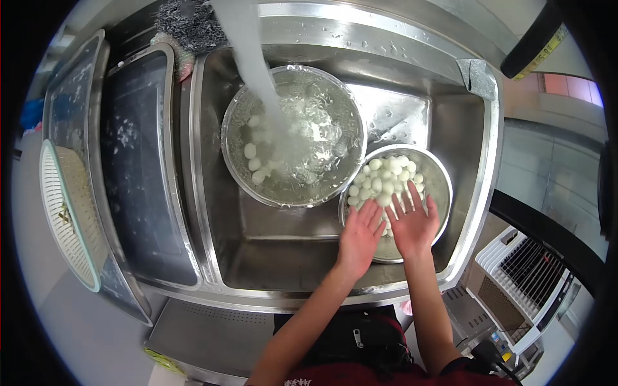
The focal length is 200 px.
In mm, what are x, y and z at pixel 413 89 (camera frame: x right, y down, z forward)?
(258, -262, 409)

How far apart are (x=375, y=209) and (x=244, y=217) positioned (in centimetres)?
31.9

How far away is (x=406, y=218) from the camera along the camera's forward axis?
34.0 cm

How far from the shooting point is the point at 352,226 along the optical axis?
299 millimetres

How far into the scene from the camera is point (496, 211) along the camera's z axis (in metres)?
0.329

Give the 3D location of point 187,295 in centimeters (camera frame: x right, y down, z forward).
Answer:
(-27.5, 22.6, 32.5)

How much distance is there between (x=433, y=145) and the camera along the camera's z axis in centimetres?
43.5

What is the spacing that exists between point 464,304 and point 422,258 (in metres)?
1.700

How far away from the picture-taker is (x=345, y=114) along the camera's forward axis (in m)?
0.344

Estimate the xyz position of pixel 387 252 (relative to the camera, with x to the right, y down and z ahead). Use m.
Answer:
(0.185, 0.152, 0.451)

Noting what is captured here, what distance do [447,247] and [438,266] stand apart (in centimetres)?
5.2

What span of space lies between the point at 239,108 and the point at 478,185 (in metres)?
0.506

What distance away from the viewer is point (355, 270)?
0.285 meters

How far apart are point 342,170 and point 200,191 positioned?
10.22 inches

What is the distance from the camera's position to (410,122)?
0.448m

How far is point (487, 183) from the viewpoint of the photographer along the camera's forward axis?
0.984 ft

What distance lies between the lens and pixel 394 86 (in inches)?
15.82
